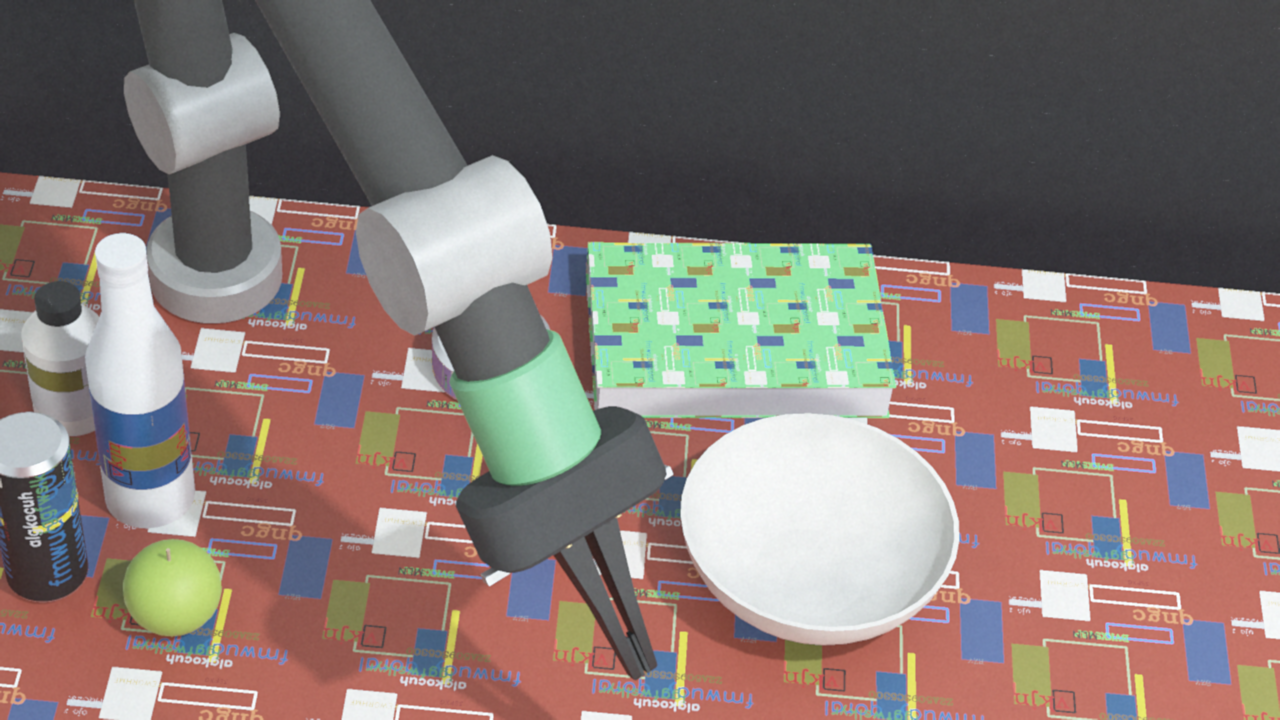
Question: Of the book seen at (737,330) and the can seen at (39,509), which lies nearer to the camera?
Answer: the can

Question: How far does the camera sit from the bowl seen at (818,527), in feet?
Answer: approx. 5.5 feet

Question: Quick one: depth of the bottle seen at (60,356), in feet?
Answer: approx. 5.4 feet

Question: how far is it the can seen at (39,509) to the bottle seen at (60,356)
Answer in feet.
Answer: approx. 0.5 feet

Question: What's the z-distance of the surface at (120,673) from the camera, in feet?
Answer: approx. 5.1 feet

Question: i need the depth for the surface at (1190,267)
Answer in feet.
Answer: approx. 7.0 feet

